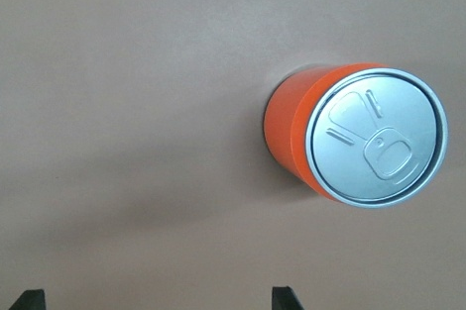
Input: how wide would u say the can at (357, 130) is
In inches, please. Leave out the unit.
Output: 6.6
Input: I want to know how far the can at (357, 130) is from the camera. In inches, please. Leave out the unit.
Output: 17.4
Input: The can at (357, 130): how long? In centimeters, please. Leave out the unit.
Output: 23.9
